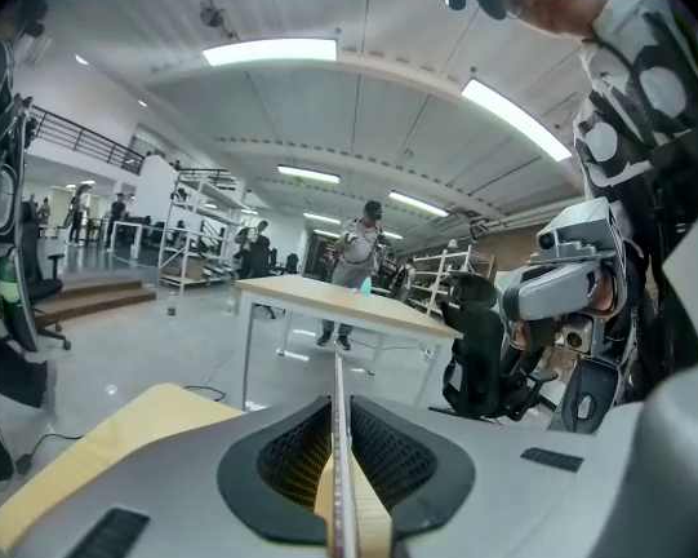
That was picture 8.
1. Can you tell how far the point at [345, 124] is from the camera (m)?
2.36 m
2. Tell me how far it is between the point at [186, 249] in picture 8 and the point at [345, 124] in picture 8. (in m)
2.91 m
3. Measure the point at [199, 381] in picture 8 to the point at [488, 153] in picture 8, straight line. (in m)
3.73 m
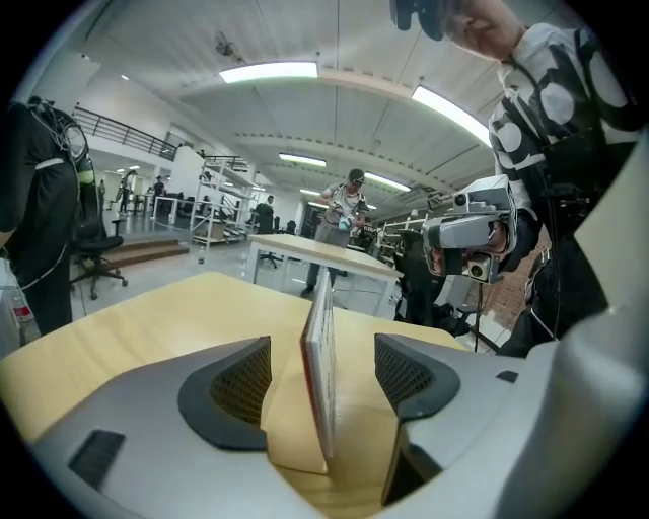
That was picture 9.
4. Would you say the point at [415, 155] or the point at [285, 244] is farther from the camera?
the point at [415, 155]
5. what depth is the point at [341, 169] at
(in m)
3.98 m
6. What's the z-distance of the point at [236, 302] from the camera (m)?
0.24 m
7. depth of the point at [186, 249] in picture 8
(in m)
2.50 m
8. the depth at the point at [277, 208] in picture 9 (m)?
5.03 m
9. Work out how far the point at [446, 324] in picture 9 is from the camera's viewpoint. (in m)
0.83 m
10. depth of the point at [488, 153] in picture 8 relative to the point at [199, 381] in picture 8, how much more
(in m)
1.11 m
